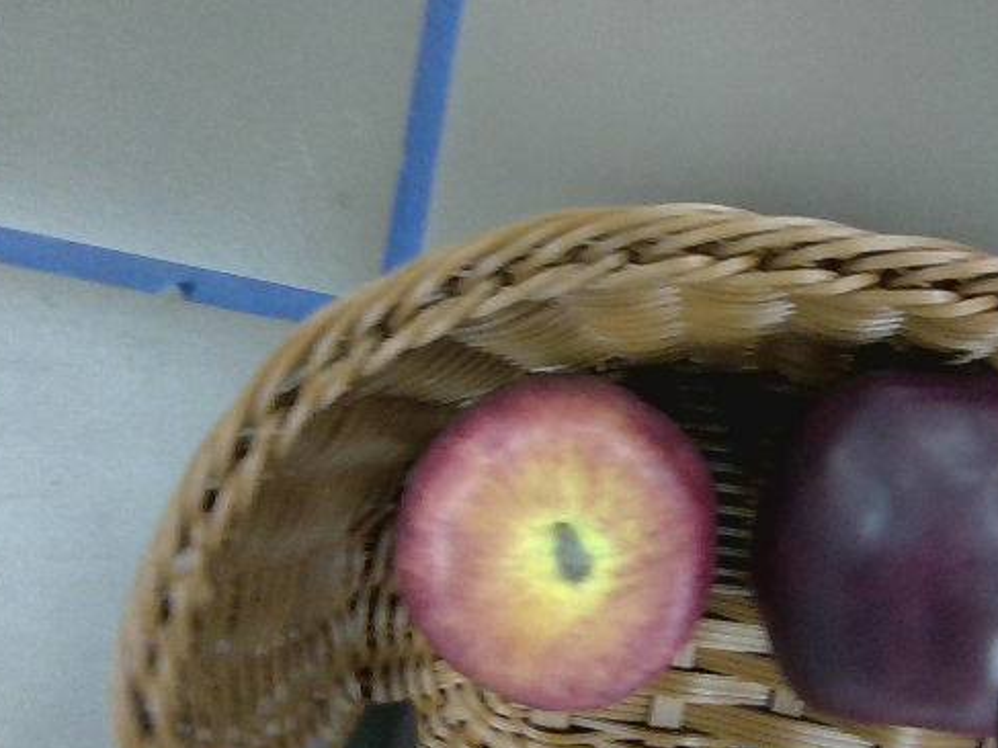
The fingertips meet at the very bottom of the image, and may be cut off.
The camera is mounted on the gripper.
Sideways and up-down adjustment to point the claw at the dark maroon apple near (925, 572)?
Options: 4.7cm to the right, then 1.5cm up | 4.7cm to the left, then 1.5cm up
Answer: 4.7cm to the right, then 1.5cm up
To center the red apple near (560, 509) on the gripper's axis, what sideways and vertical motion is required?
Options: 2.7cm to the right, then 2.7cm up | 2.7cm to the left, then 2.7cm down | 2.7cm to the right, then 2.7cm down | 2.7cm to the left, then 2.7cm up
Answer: 2.7cm to the left, then 2.7cm up
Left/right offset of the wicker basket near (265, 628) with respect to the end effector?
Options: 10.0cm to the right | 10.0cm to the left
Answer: 10.0cm to the left
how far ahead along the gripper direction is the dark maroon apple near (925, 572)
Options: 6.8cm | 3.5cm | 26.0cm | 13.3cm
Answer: 3.5cm
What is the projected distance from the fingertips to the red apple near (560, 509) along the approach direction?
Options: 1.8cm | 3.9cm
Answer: 3.9cm
